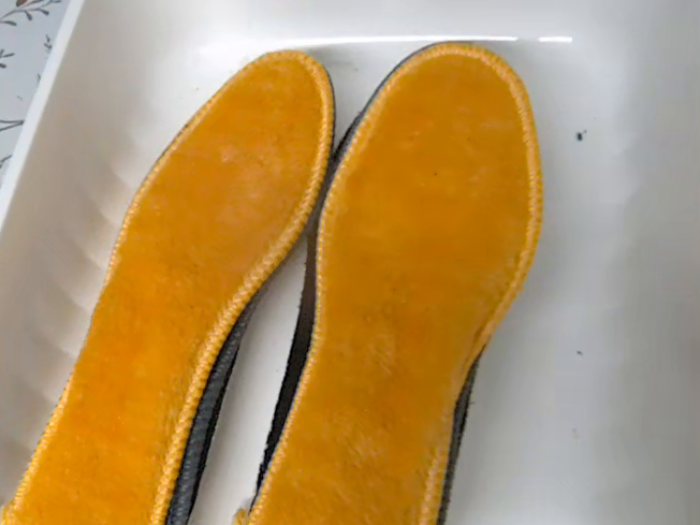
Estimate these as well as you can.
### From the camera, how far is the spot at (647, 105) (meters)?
0.319m.

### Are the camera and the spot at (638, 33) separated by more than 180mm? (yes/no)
yes

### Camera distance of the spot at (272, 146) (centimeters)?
It's roughly 31.7cm from the lens.

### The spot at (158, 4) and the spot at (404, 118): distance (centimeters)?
roughly 13.3cm

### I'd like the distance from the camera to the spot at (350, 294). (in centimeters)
Somewhere near 27.6cm.

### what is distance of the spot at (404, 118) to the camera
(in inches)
Looks like 12.3in.

